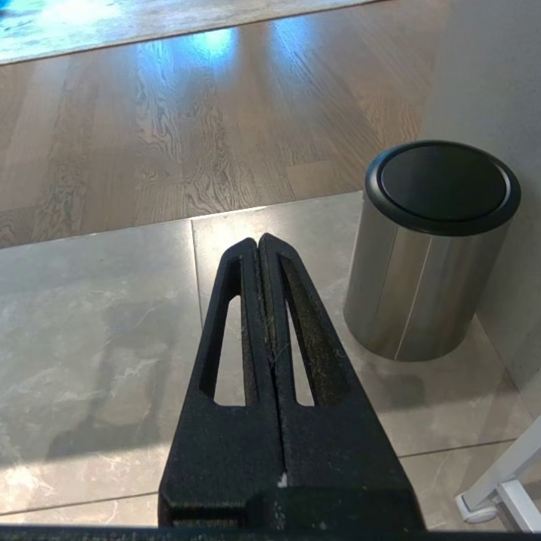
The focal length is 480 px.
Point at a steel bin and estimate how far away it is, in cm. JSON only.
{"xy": [432, 255], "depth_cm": 63.0}
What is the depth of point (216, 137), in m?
1.262
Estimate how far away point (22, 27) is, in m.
1.878
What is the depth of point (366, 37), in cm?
151.6
